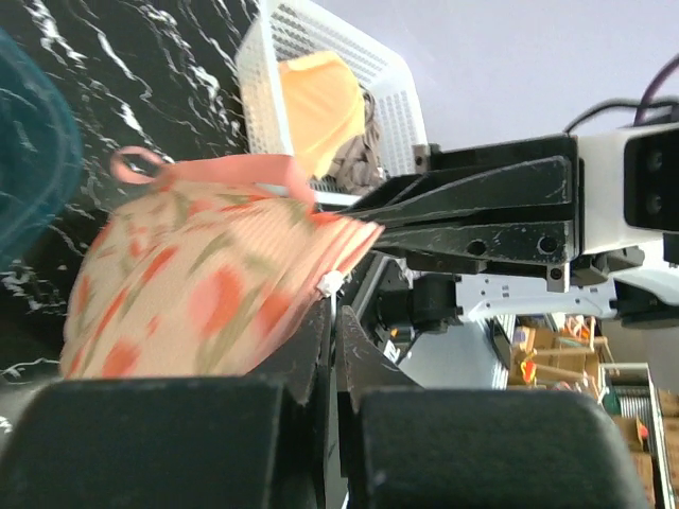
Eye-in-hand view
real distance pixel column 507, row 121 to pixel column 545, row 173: 61.2cm
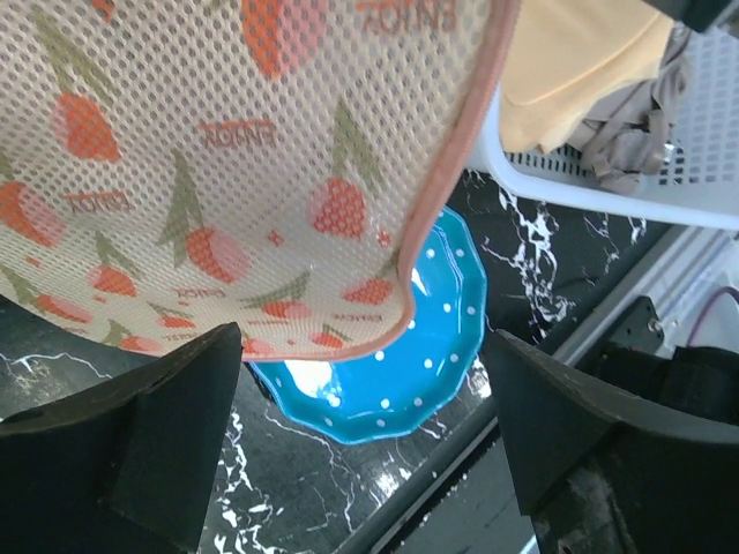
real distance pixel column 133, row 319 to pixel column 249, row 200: 11.1cm
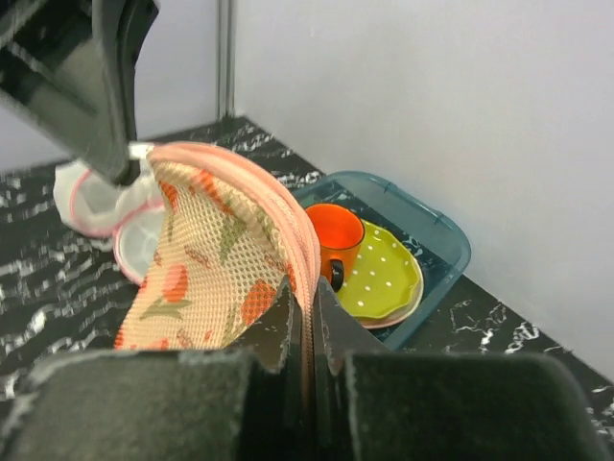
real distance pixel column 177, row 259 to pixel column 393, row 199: 49.0cm
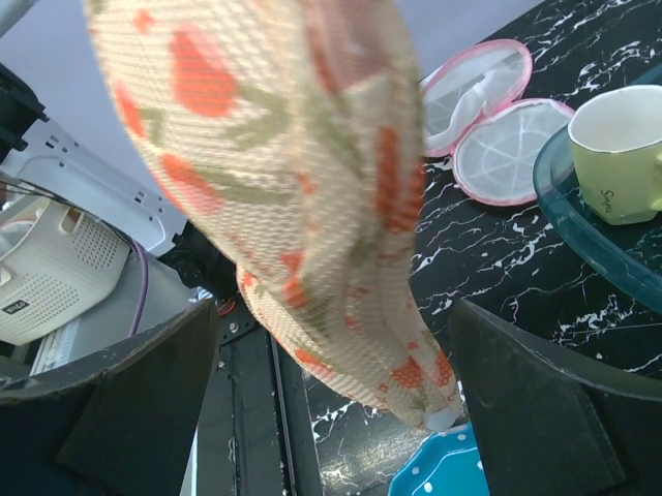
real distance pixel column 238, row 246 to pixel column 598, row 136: 34.3cm
